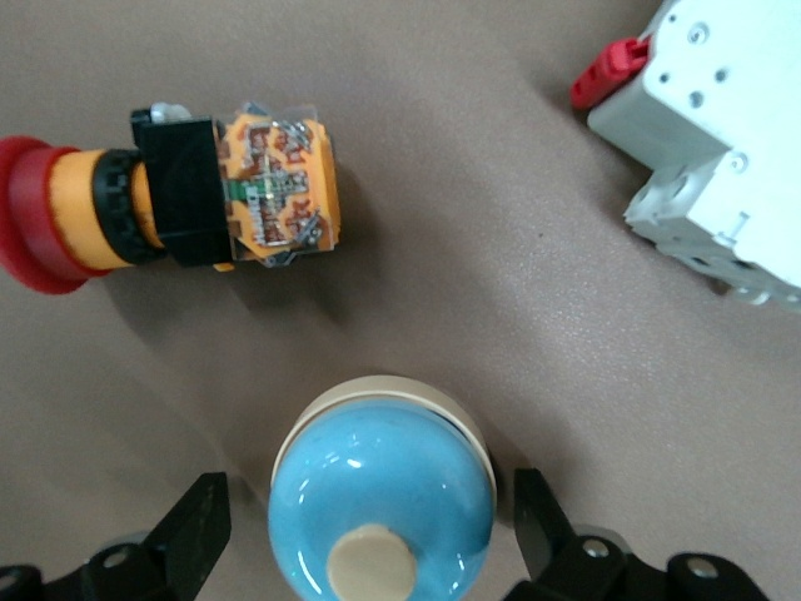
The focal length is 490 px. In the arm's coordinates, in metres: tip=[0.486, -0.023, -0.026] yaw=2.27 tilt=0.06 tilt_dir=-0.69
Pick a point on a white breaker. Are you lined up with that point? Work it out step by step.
White breaker: pixel (707, 115)
Spot straight below the gripper: (371, 478)
Offset right in the picture ≈ 0.075 m
Offset up in the picture ≈ 0.104 m
Picture right, in the arm's axes = (cos(yaw), sin(yaw)) = (cos(2.27), sin(2.27)) = (-0.644, 0.765)
Picture up, in the arm's axes = (-sin(yaw), cos(yaw)) = (-0.765, -0.644)
Move = offset right × picture right + offset up × picture up = 0.075 × (-0.644, 0.765) + 0.104 × (-0.765, -0.644) = (-0.128, -0.010) m
New position = tip + move = (0.486, -0.023) + (-0.128, -0.010) = (0.358, -0.033) m
Distance to move = √((-0.128)² + (-0.010)²) = 0.128 m
Lined up (within 0.02 m)? 0.128 ≥ 0.02, so no
